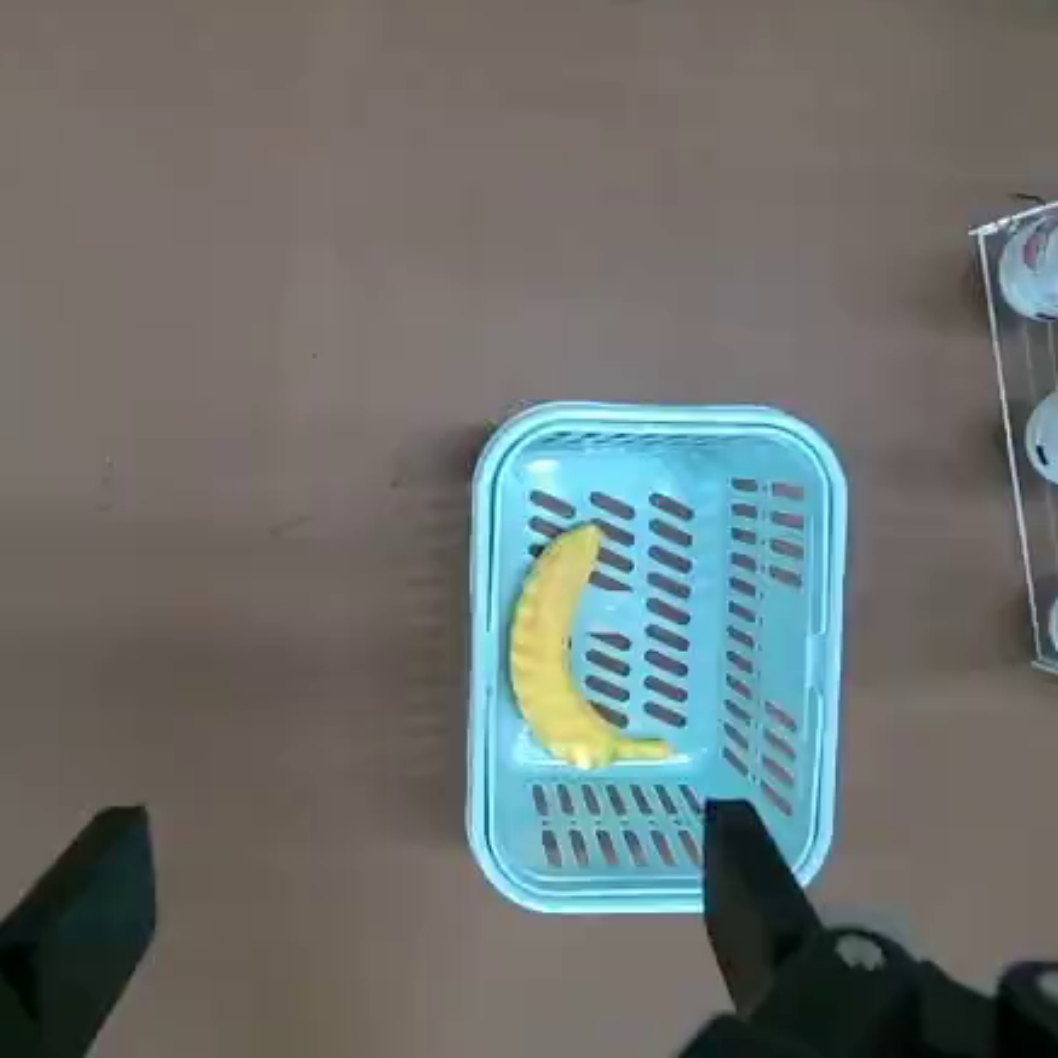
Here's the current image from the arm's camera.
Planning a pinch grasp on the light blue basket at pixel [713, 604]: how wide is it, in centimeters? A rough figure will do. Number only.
20
